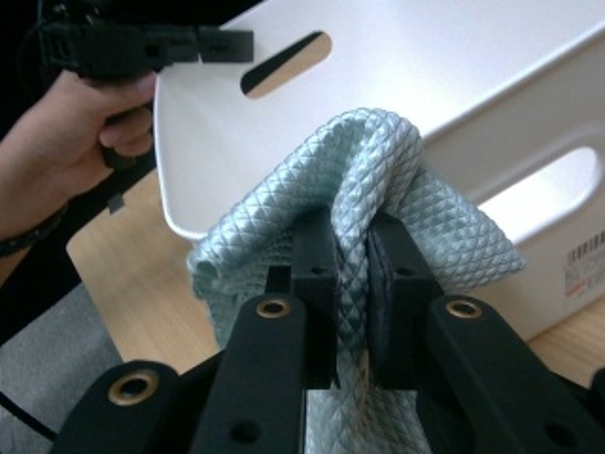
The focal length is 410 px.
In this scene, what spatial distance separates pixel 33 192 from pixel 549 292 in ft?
1.100

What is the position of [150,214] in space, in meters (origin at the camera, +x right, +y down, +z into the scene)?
(-0.175, -0.014, 0.473)

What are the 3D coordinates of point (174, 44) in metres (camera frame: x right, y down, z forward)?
(-0.088, -0.126, 0.283)

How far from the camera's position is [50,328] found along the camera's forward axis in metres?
1.459

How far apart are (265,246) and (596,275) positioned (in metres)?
0.169

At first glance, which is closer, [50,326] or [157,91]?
[157,91]

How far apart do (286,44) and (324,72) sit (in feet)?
0.124

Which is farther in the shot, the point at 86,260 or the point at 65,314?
the point at 65,314

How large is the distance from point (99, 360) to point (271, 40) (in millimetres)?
1221

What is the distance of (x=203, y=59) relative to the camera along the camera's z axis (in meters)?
0.299

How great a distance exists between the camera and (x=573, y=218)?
0.521 ft

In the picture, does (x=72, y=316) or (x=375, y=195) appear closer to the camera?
(x=375, y=195)

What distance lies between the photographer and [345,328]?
0.295 feet

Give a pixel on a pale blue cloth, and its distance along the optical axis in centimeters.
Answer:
(377,190), 9.8 centimeters

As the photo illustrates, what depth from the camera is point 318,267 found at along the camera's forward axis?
0.080 metres

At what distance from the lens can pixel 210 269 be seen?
0.098m

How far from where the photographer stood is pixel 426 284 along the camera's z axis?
2.98 inches

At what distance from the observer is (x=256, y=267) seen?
10.3cm
